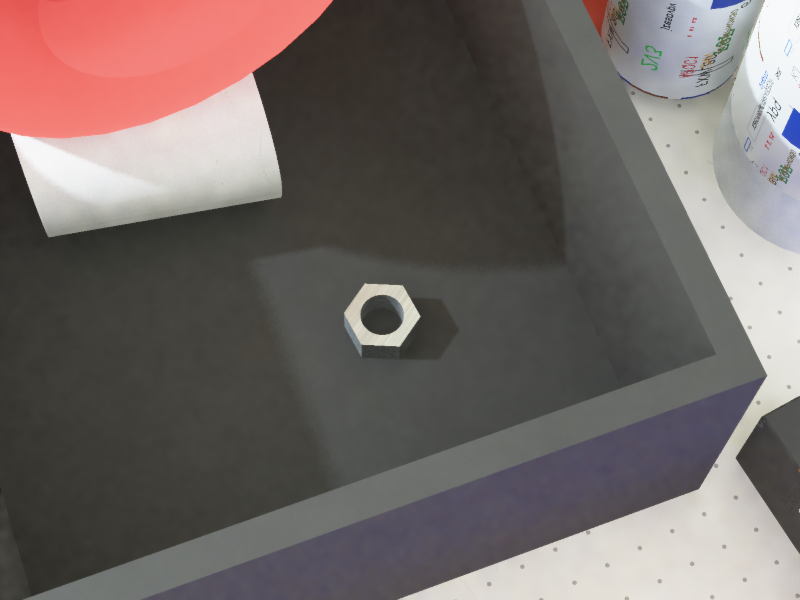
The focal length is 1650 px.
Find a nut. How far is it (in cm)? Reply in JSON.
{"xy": [382, 300], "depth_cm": 64.4}
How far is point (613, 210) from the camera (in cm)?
57.5
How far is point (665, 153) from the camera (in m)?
0.686
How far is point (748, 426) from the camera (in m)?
0.638
